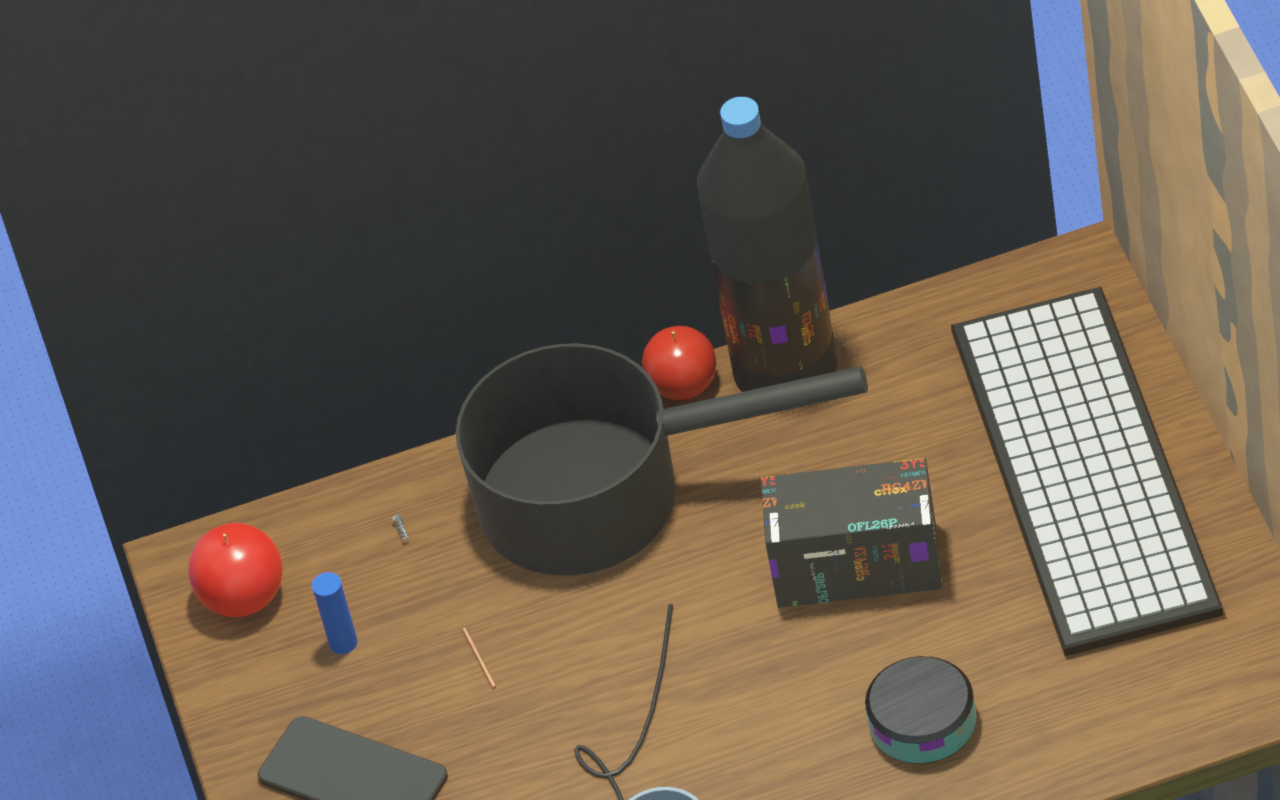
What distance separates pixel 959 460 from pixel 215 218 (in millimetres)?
673

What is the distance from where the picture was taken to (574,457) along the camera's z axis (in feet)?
14.550

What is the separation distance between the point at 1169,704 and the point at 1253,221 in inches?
16.72

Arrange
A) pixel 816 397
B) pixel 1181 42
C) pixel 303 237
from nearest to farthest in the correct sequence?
pixel 1181 42 → pixel 816 397 → pixel 303 237

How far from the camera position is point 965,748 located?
419.1cm

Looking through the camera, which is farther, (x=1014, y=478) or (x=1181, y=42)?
(x=1014, y=478)

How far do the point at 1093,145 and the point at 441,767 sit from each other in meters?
1.535

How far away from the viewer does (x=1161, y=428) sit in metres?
4.374

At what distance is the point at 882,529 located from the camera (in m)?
4.237

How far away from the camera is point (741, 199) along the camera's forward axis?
13.994ft

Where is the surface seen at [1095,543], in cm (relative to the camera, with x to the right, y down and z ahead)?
(36.4, 11.5, 428.4)

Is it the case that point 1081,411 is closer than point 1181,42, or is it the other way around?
point 1181,42

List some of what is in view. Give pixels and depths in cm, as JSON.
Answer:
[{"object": "keyboard", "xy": [1085, 472], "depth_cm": 433.3}]

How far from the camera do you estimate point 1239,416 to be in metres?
4.263

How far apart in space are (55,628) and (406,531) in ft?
3.192

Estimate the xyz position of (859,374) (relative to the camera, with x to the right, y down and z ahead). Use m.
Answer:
(0.176, -0.020, 4.290)

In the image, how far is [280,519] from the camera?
4.440 m

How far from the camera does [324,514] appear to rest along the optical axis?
4.437m
